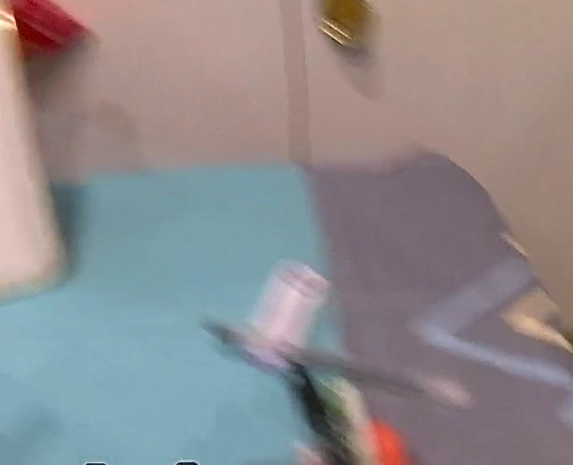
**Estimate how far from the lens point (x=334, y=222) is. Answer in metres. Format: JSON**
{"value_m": 0.409}

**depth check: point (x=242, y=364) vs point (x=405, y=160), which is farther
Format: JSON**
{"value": "point (x=405, y=160)"}

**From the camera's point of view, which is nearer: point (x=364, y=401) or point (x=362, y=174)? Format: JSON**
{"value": "point (x=364, y=401)"}

